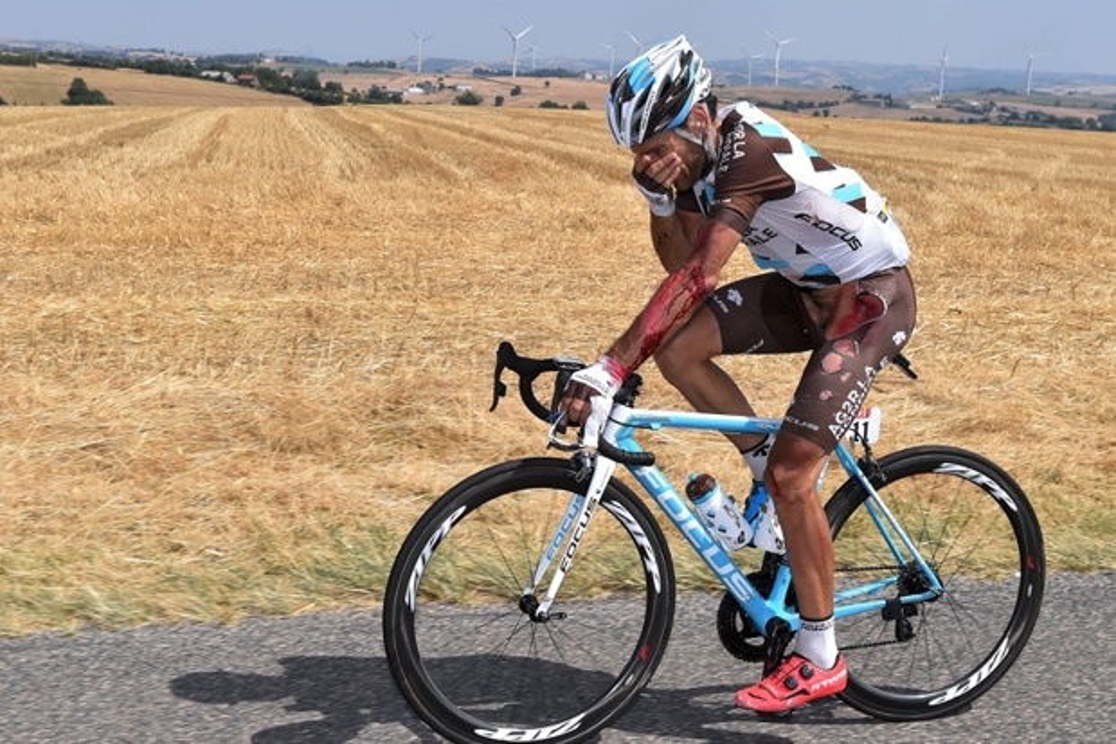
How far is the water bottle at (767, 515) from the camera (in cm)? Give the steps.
Opposite edges: (756, 483), (770, 553)
Actual span ~ 20.6 cm
Apparent span = sqrt((770 - 756)**2 + (553 - 483)**2) = 71 px
Focal length ~ 1340 px
Depth = focal length * actual span / apparent span = 1340 * 20.6 / 71 = 388.8 cm
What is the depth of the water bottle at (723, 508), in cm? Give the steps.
Opposite edges: (690, 476), (745, 547)
Actual span ~ 25.4 cm
Apparent span = sqrt((745 - 690)**2 + (547 - 476)**2) = 90 px
Depth = focal length * actual span / apparent span = 1340 * 25.4 / 90 = 378.2 cm
